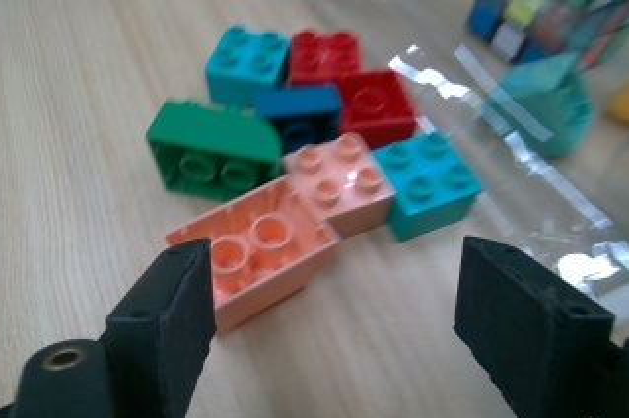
gripper opening for the teal brick at (x=436, y=186) (cm) ... 2.9
